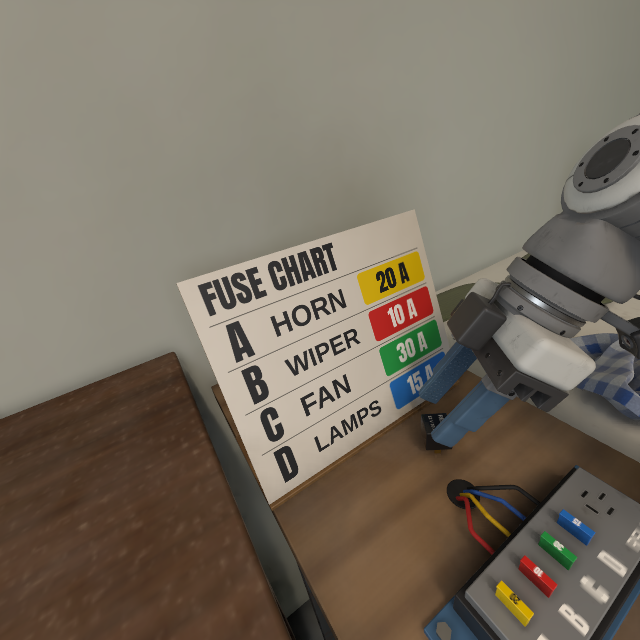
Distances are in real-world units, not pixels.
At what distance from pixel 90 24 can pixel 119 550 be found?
438mm

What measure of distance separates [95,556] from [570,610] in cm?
29.8

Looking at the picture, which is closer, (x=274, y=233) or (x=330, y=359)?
(x=330, y=359)

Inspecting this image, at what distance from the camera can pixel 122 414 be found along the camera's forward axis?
32.8 cm

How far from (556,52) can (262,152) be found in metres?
0.675

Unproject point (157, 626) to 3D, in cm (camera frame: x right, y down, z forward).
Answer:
(-8.9, 16.7, 17.3)

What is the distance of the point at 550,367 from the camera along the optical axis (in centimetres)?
20.9

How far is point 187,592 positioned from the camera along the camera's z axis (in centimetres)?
18.4

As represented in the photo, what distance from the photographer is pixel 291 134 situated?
16.48 inches

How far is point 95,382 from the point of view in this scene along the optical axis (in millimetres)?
386

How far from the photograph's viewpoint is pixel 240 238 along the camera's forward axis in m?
0.432

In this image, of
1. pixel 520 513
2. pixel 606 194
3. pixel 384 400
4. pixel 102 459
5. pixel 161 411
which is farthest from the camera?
pixel 384 400

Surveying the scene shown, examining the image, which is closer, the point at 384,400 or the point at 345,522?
the point at 345,522

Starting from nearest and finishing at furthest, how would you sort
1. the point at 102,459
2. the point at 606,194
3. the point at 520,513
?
the point at 606,194
the point at 520,513
the point at 102,459

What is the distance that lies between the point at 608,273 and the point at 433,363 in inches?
8.42

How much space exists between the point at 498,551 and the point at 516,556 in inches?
0.51

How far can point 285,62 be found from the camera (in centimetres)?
38.5

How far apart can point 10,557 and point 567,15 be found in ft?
3.600

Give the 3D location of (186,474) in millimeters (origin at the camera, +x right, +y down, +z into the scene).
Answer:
(-107, 124, 254)

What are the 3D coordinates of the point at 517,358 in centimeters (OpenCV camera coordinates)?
(13.4, 2.6, 21.5)

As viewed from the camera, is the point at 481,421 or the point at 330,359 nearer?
the point at 481,421

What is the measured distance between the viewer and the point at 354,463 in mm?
331

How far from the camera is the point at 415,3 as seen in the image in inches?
17.51
